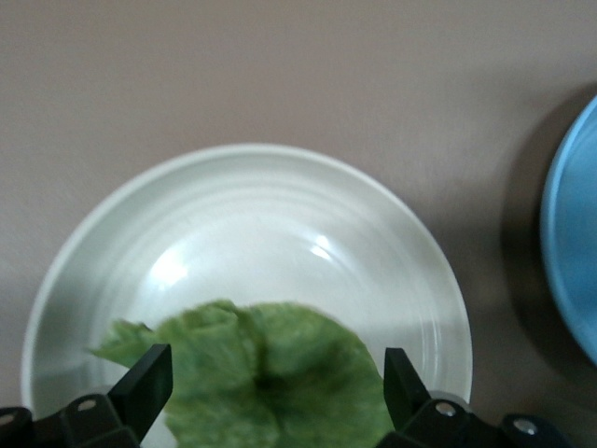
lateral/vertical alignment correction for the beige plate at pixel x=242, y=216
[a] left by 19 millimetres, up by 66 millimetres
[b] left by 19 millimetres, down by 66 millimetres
[a] left by 19 millimetres, up by 66 millimetres
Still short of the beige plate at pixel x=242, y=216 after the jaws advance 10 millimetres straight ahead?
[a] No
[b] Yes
[b] Yes
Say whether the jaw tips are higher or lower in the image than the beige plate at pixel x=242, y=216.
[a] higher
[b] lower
[b] lower
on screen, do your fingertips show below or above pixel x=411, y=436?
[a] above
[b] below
[a] above
